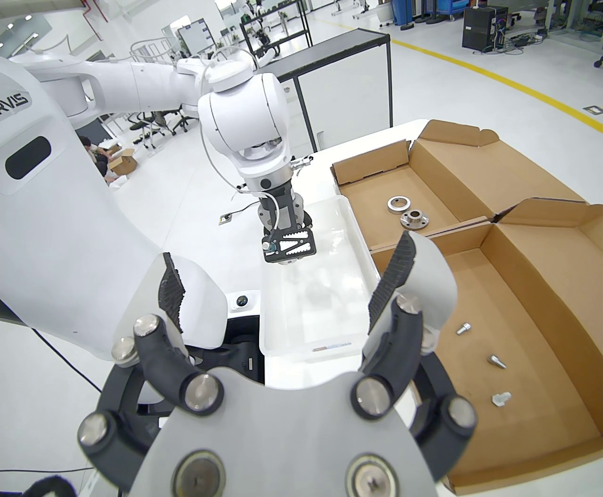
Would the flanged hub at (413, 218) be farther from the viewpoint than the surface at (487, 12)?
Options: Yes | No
No
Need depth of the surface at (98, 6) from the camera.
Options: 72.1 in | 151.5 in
151.5 in
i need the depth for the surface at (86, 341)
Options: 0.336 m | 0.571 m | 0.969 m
0.336 m
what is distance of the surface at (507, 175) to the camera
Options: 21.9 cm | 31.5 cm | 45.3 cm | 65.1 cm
45.3 cm
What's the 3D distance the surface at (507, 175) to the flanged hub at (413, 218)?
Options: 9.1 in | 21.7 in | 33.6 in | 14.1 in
9.1 in
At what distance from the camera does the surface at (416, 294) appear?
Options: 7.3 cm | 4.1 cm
7.3 cm
